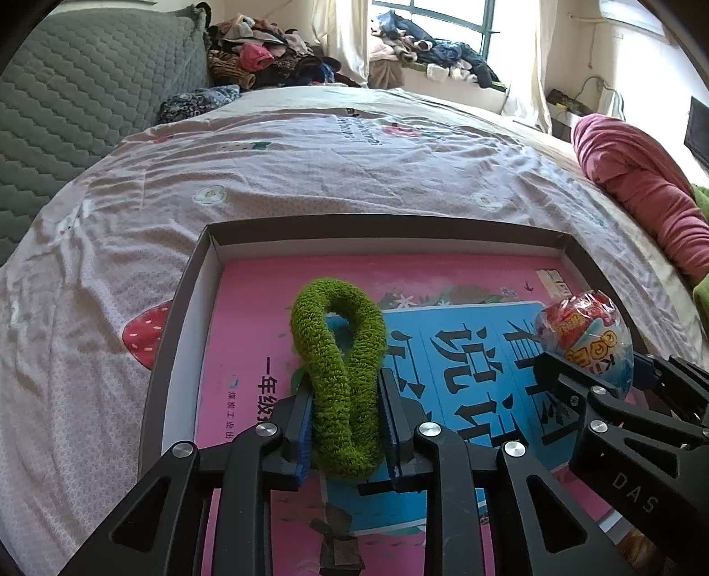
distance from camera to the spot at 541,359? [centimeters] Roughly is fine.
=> 12 centimeters
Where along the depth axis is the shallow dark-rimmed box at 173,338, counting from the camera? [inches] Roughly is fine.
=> 4 inches
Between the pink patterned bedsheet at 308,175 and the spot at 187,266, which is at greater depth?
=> the pink patterned bedsheet at 308,175
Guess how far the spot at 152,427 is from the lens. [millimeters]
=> 80 millimeters
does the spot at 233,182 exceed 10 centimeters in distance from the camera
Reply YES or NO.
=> YES
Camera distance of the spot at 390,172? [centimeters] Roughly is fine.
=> 28 centimeters
